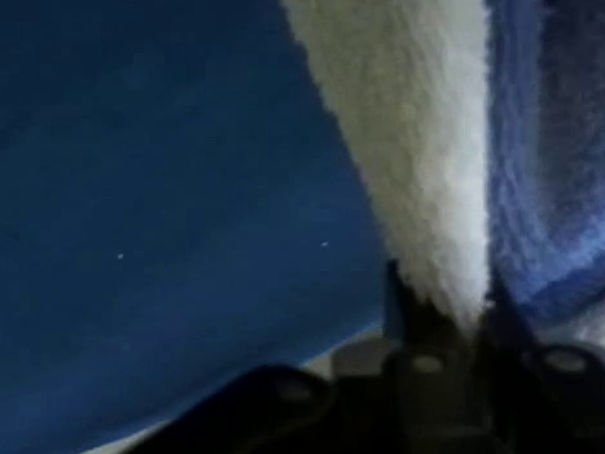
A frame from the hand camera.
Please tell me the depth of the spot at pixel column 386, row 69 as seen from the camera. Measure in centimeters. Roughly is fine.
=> 13cm
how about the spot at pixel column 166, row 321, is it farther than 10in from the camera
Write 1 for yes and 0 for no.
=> 1
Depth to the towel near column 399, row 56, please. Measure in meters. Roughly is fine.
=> 0.13m
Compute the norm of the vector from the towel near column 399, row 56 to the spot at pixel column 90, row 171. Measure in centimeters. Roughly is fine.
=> 26cm
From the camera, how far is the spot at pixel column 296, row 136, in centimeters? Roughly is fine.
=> 36cm
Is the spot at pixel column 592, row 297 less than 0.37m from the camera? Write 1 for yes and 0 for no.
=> 1
